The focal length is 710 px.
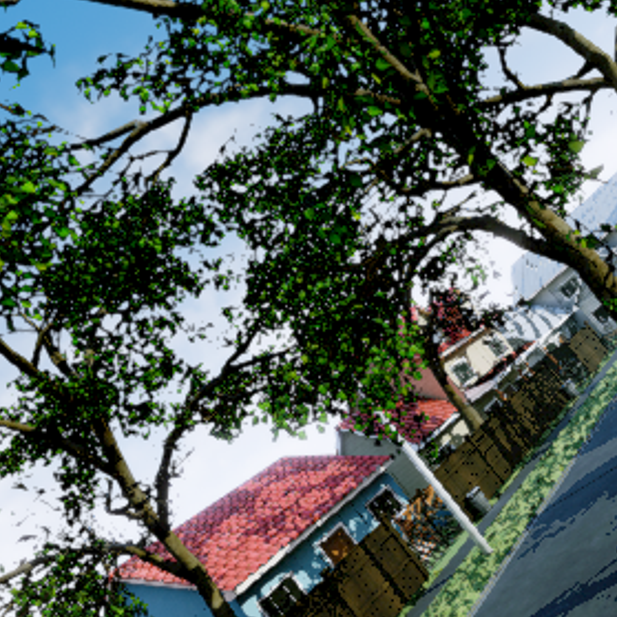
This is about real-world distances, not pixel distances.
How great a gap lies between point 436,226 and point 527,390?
22.6m

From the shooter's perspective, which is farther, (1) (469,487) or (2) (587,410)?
(2) (587,410)

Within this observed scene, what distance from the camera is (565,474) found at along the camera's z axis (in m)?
22.6

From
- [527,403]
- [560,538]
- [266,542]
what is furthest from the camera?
[527,403]

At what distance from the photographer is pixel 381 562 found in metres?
22.5

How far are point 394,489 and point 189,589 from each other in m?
10.1

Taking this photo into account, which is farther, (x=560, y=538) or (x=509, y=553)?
(x=509, y=553)

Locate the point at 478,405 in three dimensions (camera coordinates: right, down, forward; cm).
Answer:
(961, 545, 3789)

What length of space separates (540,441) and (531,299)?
82.5 ft

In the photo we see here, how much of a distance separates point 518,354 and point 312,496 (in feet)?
55.3

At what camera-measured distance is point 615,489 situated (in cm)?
1665

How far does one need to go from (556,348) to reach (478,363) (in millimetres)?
7508

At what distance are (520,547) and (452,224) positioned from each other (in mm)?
10286

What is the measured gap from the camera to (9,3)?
32.5 feet

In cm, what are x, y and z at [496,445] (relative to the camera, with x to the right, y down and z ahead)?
(834, 604, 2973)

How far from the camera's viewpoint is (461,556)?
74.0 ft

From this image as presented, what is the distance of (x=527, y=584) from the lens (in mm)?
15381

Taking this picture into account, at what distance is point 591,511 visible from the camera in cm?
1655

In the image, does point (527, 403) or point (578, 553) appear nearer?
point (578, 553)

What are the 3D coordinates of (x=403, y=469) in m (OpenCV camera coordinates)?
(5.02, 8.22, 35.13)

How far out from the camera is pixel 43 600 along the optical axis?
1667 cm

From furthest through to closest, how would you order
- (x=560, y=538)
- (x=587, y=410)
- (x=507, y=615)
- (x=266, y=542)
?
(x=587, y=410) > (x=266, y=542) > (x=560, y=538) > (x=507, y=615)

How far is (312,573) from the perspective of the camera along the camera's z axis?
26577mm
